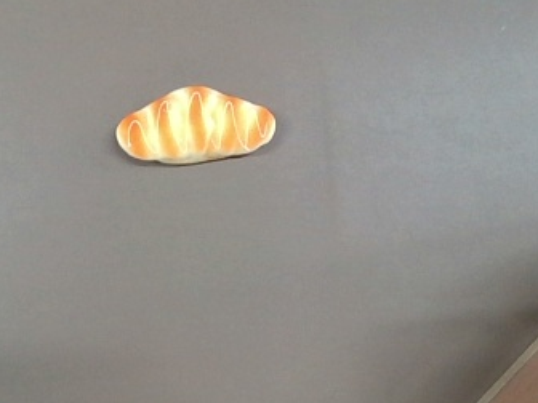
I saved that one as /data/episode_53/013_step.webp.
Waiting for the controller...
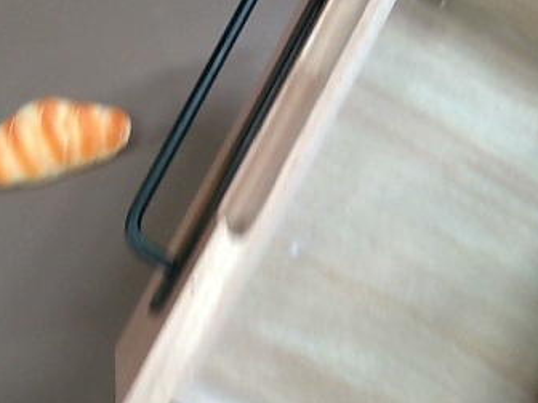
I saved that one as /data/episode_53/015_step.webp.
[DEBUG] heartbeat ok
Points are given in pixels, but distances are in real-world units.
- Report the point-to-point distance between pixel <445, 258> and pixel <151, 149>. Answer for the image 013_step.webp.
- About 26.9 centimetres
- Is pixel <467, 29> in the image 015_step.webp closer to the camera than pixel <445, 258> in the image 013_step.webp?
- Yes
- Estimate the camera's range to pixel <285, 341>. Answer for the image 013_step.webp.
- About 54.4 centimetres
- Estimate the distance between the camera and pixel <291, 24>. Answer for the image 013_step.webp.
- About 55.8 centimetres
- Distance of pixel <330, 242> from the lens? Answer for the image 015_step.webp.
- About 36.2 centimetres
